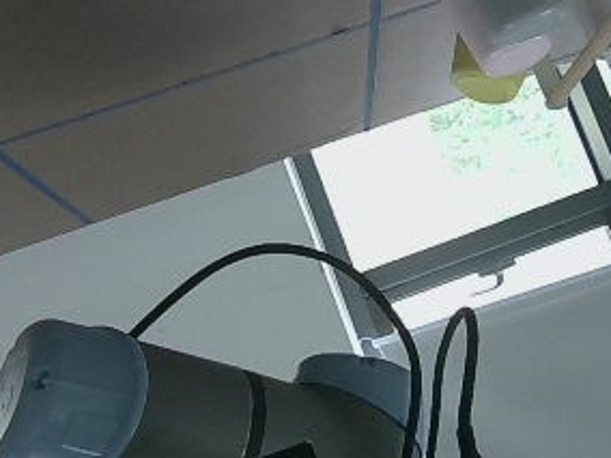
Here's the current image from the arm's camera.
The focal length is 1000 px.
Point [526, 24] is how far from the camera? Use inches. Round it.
Depth: 27 inches.
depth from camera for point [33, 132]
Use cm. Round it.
The depth is 100 centimetres.
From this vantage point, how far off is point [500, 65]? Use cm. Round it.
Somewhere near 74 centimetres.
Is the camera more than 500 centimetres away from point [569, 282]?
no
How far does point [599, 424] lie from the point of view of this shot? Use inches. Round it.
The depth is 96 inches.
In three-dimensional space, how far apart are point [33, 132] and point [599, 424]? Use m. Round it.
My estimate is 1.83 metres.
